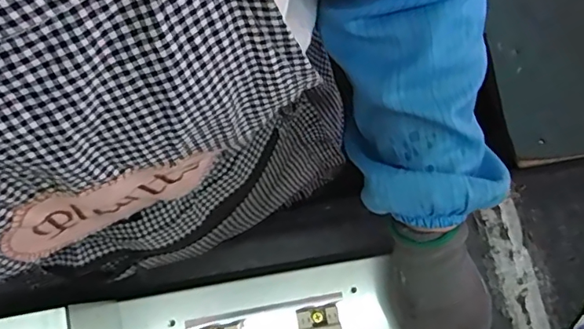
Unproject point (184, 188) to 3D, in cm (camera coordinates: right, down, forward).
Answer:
(-6.3, 1.5, 29.9)

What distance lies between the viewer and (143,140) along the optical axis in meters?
0.212

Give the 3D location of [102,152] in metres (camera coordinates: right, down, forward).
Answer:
(-0.078, -0.005, 0.211)

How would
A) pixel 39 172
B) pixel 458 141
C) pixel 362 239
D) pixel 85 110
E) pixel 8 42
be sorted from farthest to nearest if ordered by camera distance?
pixel 362 239
pixel 458 141
pixel 39 172
pixel 85 110
pixel 8 42

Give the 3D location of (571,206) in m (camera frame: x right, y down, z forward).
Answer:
(0.293, 0.045, 0.517)

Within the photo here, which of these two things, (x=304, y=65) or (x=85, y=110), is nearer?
(x=85, y=110)

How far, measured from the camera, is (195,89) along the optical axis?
198mm

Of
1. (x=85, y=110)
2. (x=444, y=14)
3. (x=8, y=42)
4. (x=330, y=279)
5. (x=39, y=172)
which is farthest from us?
(x=330, y=279)

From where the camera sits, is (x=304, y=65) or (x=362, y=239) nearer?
(x=304, y=65)

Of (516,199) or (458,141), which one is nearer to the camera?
(458,141)

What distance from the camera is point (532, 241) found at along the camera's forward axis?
0.503 meters

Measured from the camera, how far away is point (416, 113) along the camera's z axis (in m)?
0.326

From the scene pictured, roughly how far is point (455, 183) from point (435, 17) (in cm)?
10.8

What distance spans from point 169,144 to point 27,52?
0.067 m

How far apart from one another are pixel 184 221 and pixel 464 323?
0.723ft

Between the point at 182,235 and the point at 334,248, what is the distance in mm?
173

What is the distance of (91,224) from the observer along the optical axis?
0.285 metres

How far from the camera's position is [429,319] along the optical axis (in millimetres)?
372

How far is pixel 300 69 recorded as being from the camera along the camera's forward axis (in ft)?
0.715

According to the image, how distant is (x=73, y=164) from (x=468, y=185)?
0.799 feet

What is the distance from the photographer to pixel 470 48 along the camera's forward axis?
32.0 centimetres

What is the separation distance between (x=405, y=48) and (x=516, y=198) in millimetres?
276

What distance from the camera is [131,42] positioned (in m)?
0.179
